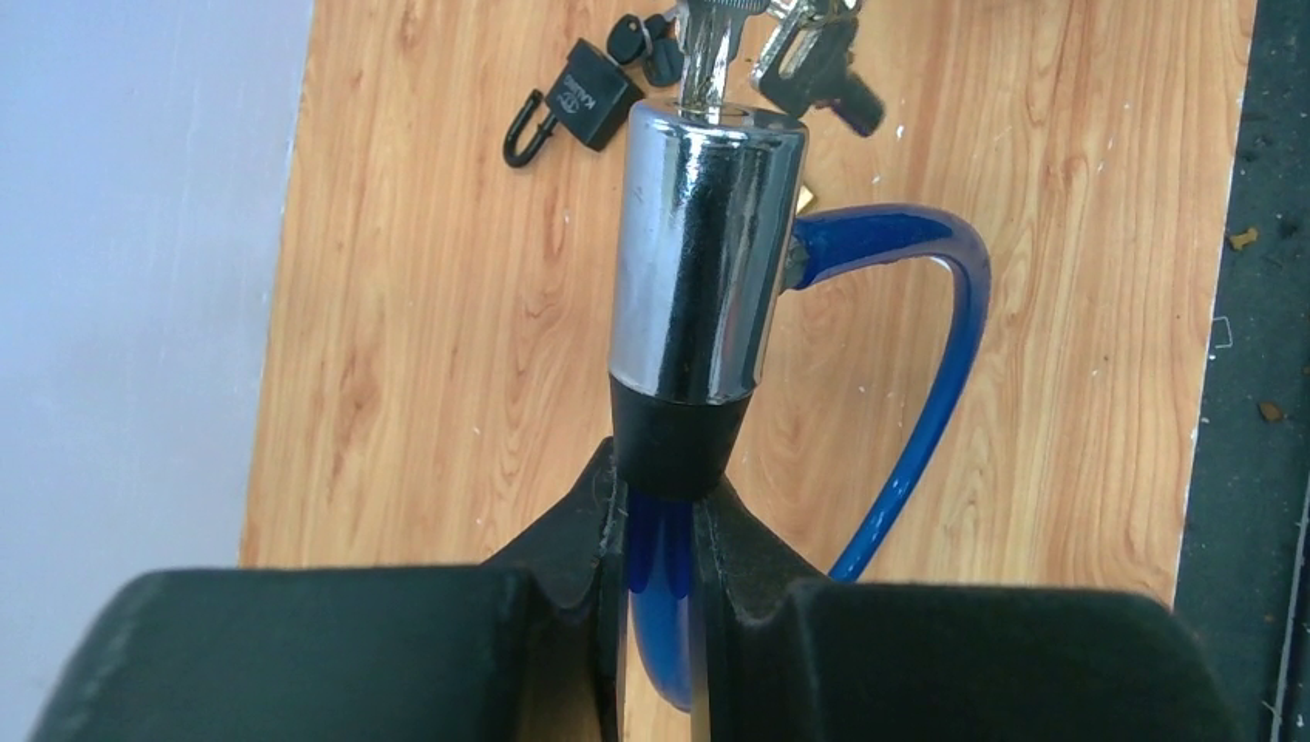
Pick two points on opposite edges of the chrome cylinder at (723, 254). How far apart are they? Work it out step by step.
Actual size ≈ 2.2 cm
Endpoints: (620, 246), (781, 260)
Size in the image = √((781 − 620)² + (260 − 246)²) = 162 px
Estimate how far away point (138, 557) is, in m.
0.57
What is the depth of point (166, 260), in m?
0.56
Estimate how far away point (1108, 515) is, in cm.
28.6
